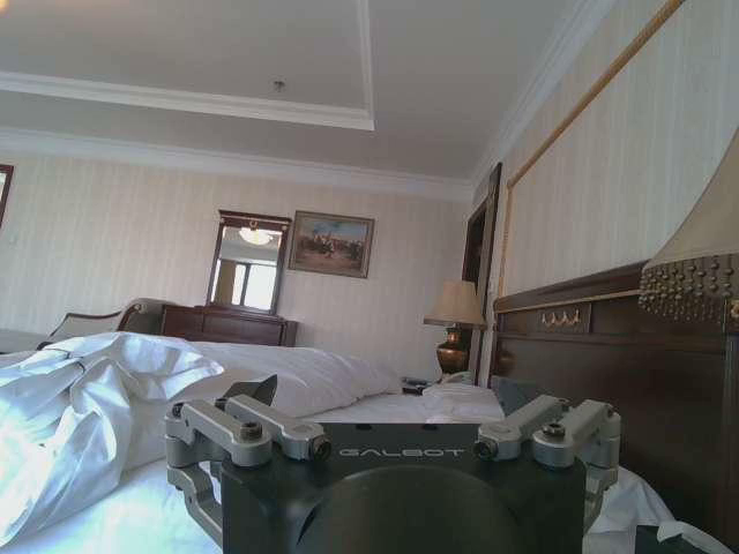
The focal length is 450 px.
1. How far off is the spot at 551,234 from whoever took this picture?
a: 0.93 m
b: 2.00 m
b
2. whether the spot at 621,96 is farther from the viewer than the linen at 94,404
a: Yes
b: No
a
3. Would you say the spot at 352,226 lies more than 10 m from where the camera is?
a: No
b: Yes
a
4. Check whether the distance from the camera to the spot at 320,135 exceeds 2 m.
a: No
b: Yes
b
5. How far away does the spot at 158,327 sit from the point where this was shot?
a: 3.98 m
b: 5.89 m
a
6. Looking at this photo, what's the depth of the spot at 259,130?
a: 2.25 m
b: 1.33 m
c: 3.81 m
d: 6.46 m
c
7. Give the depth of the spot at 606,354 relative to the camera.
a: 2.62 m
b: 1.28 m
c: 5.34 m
b
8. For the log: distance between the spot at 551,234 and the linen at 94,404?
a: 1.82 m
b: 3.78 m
a
